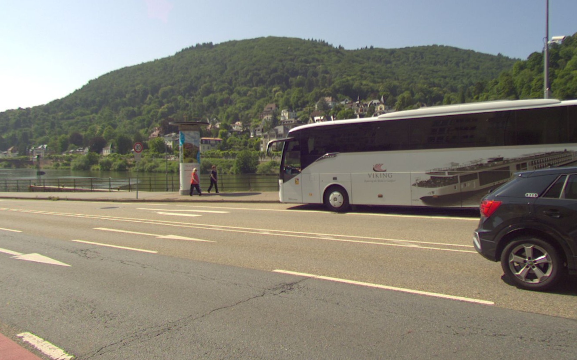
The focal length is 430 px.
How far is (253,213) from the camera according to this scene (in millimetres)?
17278

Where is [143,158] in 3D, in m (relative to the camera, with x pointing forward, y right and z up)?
(24.81, -8.35, 1.20)

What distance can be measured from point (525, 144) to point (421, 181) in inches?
132

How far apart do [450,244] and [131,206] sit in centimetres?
1790

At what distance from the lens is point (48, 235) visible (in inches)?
446

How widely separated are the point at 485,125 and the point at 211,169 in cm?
1678

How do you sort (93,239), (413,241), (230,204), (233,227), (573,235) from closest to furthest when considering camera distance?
(573,235) < (413,241) < (93,239) < (233,227) < (230,204)

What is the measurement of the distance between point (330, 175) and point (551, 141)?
7330 millimetres

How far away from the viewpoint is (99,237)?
10.8 m

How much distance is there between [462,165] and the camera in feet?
46.9

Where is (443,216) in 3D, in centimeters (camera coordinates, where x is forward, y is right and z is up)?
(1503, 530, -122)

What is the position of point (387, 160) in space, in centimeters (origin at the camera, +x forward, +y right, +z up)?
(1561, 356, 70)

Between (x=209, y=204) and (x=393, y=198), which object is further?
(x=209, y=204)

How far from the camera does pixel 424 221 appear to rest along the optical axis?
1367 cm

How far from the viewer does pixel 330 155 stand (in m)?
16.9

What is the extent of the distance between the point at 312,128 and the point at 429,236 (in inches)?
316

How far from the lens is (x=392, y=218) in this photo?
14815 millimetres

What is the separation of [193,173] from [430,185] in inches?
568

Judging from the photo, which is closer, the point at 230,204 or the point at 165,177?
the point at 230,204

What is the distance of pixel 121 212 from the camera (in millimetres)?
18876

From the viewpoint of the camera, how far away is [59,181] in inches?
1363

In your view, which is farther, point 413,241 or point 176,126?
point 176,126

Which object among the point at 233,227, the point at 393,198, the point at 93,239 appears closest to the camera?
the point at 93,239
